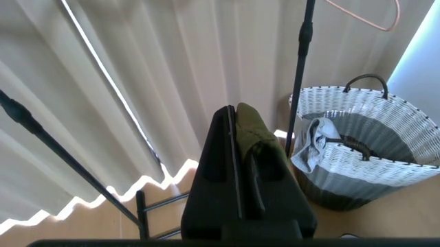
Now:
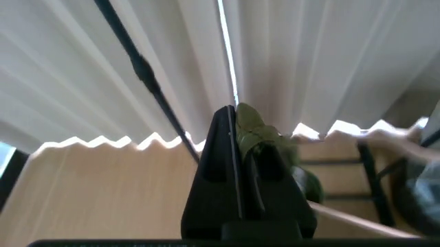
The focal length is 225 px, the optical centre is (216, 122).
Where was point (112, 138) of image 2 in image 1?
[23, 218]
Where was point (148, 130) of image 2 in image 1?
[67, 194]
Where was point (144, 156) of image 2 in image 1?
[68, 224]
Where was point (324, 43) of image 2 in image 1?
[192, 72]
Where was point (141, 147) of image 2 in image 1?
[62, 217]
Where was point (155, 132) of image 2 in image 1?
[75, 196]
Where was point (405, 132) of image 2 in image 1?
hidden
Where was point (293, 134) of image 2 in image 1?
hidden
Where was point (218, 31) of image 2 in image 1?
[102, 78]
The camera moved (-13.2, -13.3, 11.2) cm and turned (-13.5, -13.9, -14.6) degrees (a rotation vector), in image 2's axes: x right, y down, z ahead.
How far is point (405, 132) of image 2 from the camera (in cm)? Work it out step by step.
Same point in image 1: hidden, so can't triangulate
Depth ≈ 98.1 cm
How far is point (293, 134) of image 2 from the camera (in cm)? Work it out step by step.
Same point in image 1: hidden, so can't triangulate
Depth ≈ 109.5 cm
